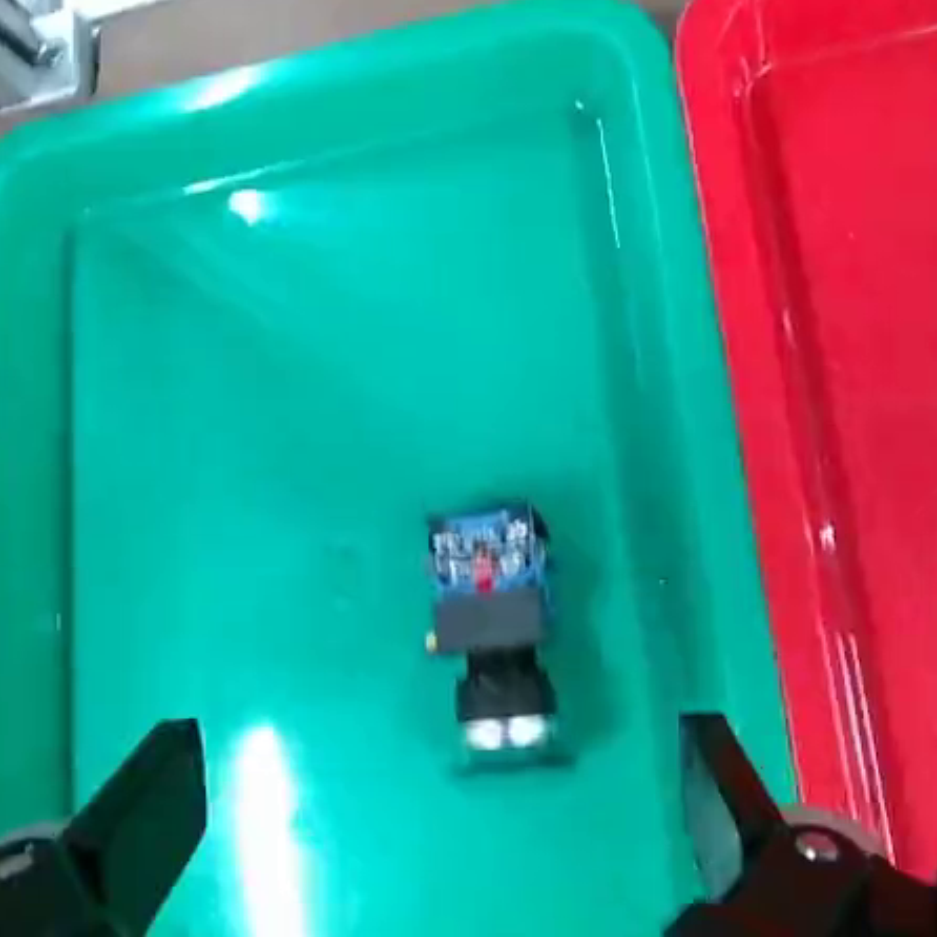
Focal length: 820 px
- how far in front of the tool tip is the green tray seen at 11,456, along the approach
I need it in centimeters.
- Roughly 13.7 centimeters.
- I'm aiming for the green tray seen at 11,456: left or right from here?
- I'd say left.
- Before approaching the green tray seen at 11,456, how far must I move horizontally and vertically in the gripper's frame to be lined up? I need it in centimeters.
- The gripper should go 16.5 centimeters to the left and 3.2 centimeters up.
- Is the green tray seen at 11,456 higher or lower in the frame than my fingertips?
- The green tray seen at 11,456 is higher in the frame.
